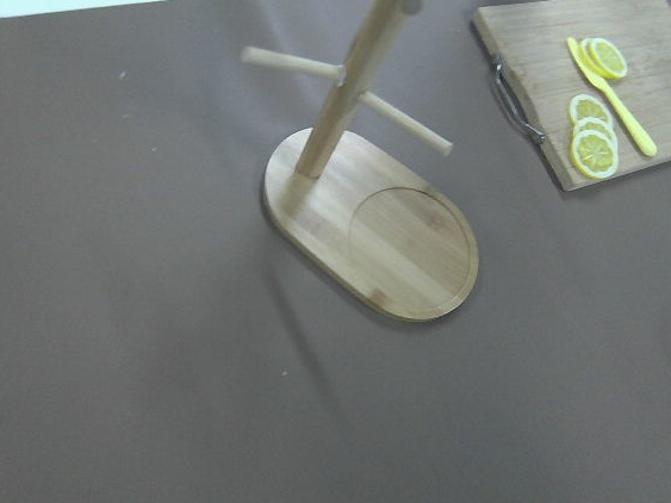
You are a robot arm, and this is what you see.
Prompt: In the actual world, the spot at pixel (69, 421) is how far from the spot at pixel (182, 86), in metres? Use a full sentence.
Response: The spot at pixel (182, 86) lies at a distance from the spot at pixel (69, 421) of about 0.301 metres.

Prompt: What's the distance from my viewpoint to the spot at pixel (69, 421), in metres? Use a full sentence.
Response: Looking through the camera, the spot at pixel (69, 421) is about 0.379 metres away.

Prompt: Say the depth of the spot at pixel (600, 177). [metres] Use a full sentence.
Response: The spot at pixel (600, 177) is at a depth of 0.590 metres.

